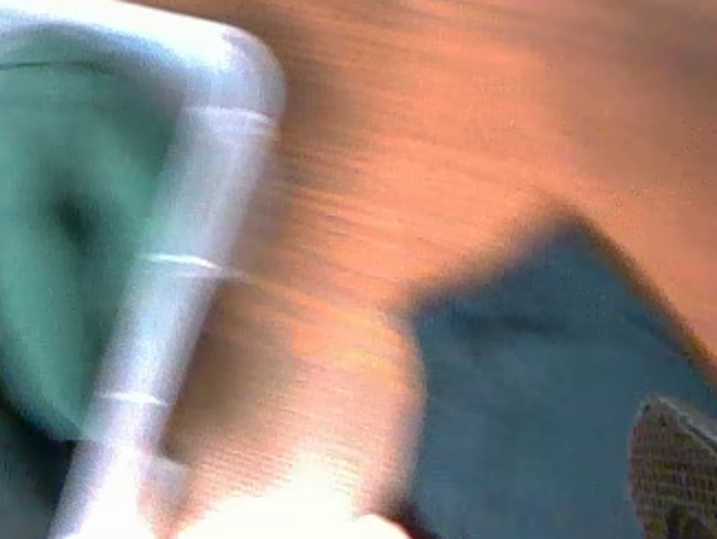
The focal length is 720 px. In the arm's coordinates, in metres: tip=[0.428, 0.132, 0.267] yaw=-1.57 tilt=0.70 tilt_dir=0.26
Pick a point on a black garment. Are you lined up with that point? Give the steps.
Black garment: at (548, 344)
Spot straight below the gripper: (403, 386)
Offset right in the image ≈ 0.069 m
Offset up in the image ≈ 0.021 m
Image right, in the arm's axes = (cos(yaw), sin(yaw)) = (cos(-1.57), sin(-1.57)) = (0.001, -1.000)
Image up, in the arm's axes = (-sin(yaw), cos(yaw)) = (1.000, 0.001)
Move = offset right × image right + offset up × image up = 0.069 × (0.001, -1.000) + 0.021 × (1.000, 0.001) = (0.021, -0.069) m
New position = tip + move = (0.428, 0.132) + (0.021, -0.069) = (0.449, 0.063) m
Distance to move = √(0.021² + (-0.069)²) = 0.072 m
Lined up (within 0.02 m)? 0.072 ≥ 0.02, so no
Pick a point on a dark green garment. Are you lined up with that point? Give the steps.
Dark green garment: at (20, 135)
Spot straight below the gripper: (403, 386)
Offset right in the image ≈ -0.134 m
Offset up in the image ≈ 0.094 m
Image right, in the arm's axes = (cos(yaw), sin(yaw)) = (cos(-1.57), sin(-1.57)) = (0.001, -1.000)
Image up, in the arm's axes = (-sin(yaw), cos(yaw)) = (1.000, 0.001)
Move = offset right × image right + offset up × image up = -0.134 × (0.001, -1.000) + 0.094 × (1.000, 0.001) = (0.094, 0.134) m
New position = tip + move = (0.428, 0.132) + (0.094, 0.134) = (0.522, 0.266) m
Distance to move = √(0.094² + 0.134²) = 0.164 m
Lined up (within 0.02 m)? 0.164 ≥ 0.02, so no
